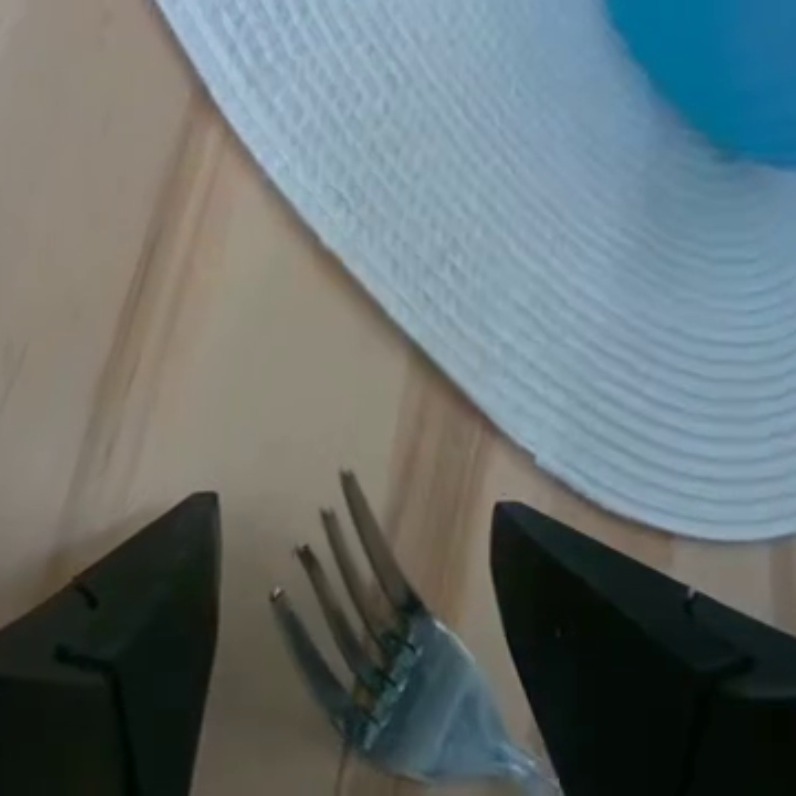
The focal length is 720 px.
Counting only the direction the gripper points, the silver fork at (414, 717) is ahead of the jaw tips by 0.6 centimetres.
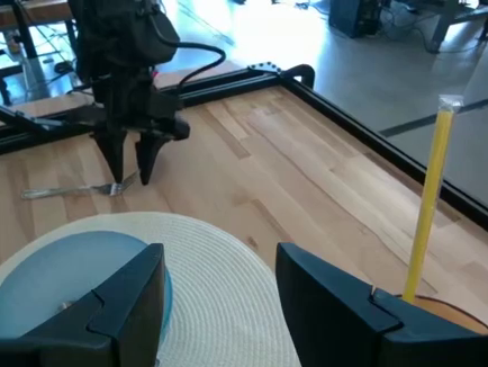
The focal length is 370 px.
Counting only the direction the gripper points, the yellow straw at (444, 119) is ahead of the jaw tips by 9.0 centimetres.
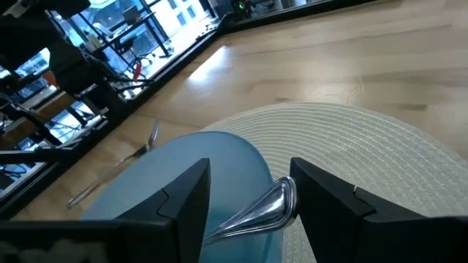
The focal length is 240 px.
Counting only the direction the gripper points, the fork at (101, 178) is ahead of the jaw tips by 22.9 centimetres.
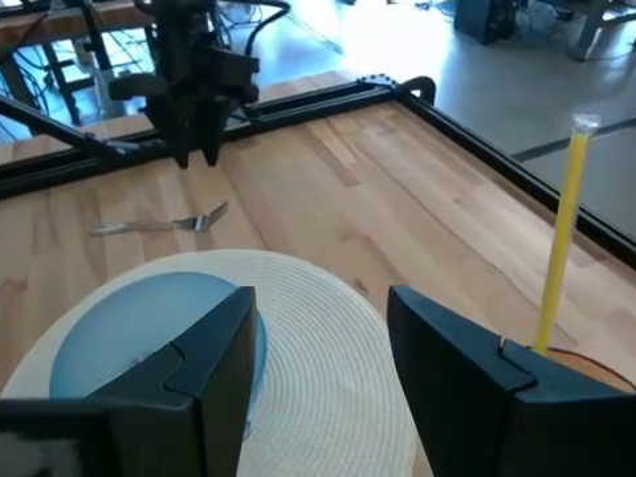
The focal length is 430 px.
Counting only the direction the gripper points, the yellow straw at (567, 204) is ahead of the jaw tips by 9.2 centimetres.
